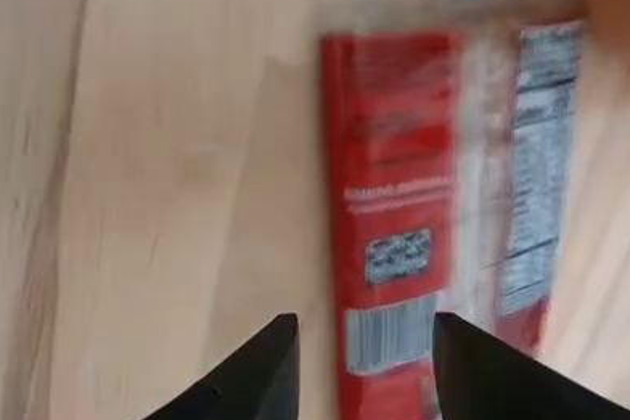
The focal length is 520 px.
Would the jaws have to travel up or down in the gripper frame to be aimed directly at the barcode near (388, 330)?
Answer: Go down.
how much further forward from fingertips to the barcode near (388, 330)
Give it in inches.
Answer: 2.9 inches or so.
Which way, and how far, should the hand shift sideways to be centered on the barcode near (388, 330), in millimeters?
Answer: That's 12 millimeters to the right.
